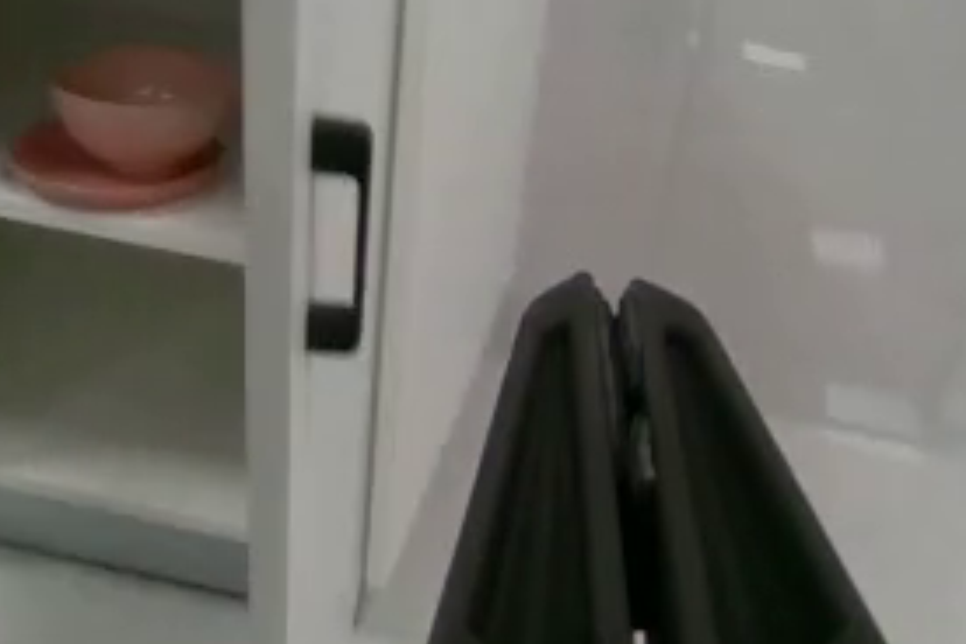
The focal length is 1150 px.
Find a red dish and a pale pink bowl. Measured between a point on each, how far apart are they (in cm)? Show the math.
Red dish: at (68, 176), depth ≈ 90.6 cm
Pale pink bowl: at (145, 96), depth ≈ 96.9 cm
Difference in the image plane ≈ 8.8 cm
Depth difference = 96.9 − 90.6 = 6.3 cm
Distance = √(difference in the image plane² + depth difference²) = √(8.8² + 6.3²) = 10.8 cm
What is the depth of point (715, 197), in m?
1.412
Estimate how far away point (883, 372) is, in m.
1.489
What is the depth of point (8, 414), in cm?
110.4
